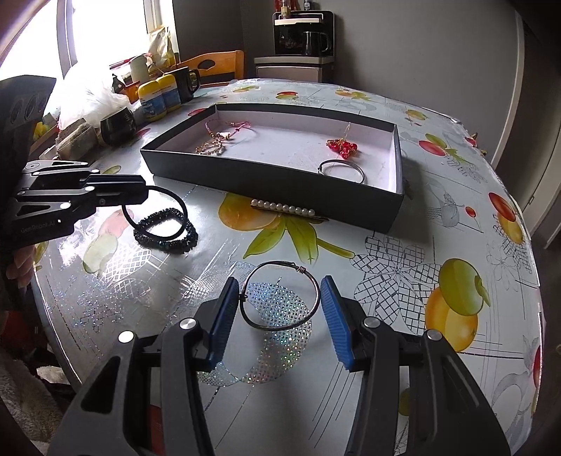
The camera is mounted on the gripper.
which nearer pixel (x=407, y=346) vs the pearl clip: pixel (x=407, y=346)
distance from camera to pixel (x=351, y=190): 14.8 centimetres
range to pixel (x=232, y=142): 28.2 centimetres
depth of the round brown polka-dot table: not in the image
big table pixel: (x=403, y=280)
